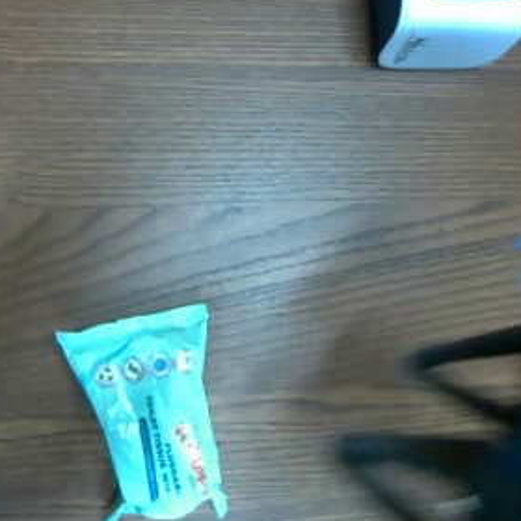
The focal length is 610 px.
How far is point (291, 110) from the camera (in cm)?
39.7
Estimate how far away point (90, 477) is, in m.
0.36
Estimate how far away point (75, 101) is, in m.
0.37
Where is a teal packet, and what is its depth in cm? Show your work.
Location: (136, 356)
Endpoints: (131, 319), (172, 518)
Span in pixels = √((172 − 131)² + (518 − 319)²) = 203 px
Physical span ≈ 11.7 cm
Distance = focal length × physical span ÷ span in pixels = 610 × 11.7 ÷ 203 = 35.2 cm
